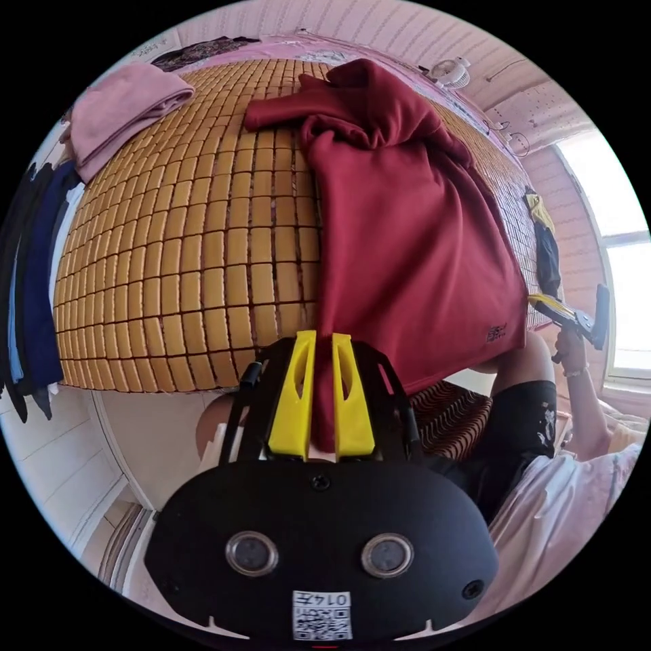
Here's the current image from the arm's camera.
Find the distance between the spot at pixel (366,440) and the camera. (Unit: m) 0.062 m.
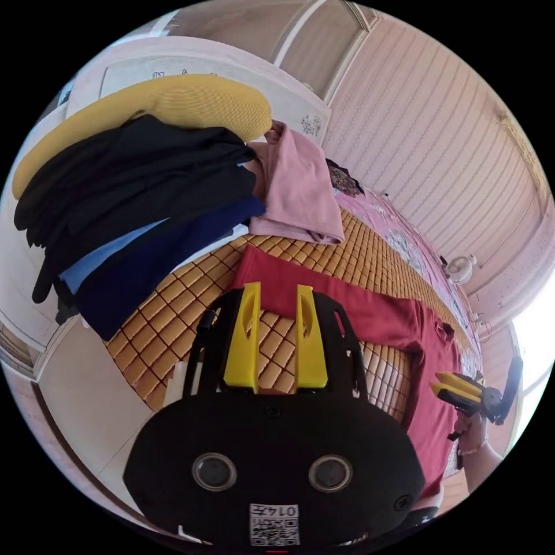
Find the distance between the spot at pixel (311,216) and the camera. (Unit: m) 0.295 m.
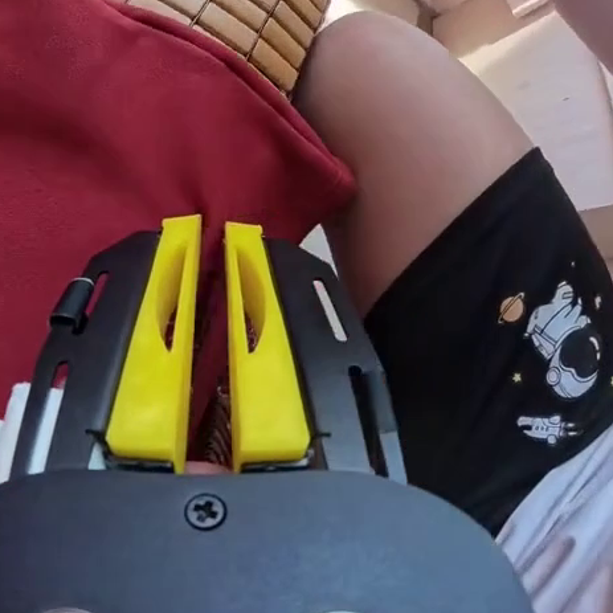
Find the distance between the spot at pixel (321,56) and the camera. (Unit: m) 0.235 m.
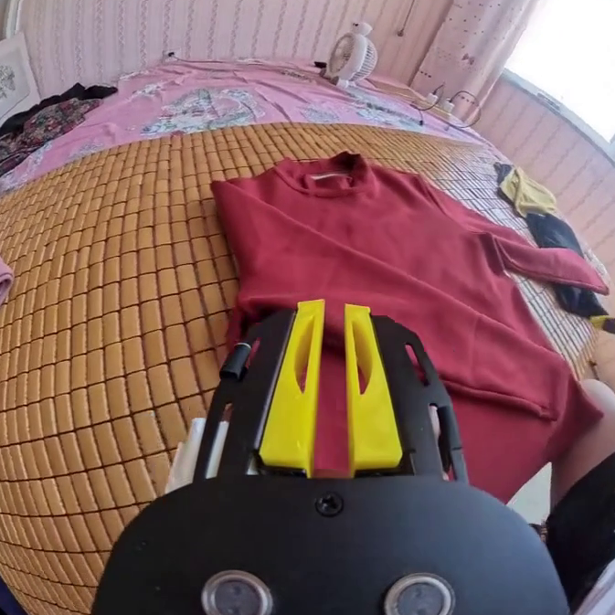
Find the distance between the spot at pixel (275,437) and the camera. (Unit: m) 0.067 m.
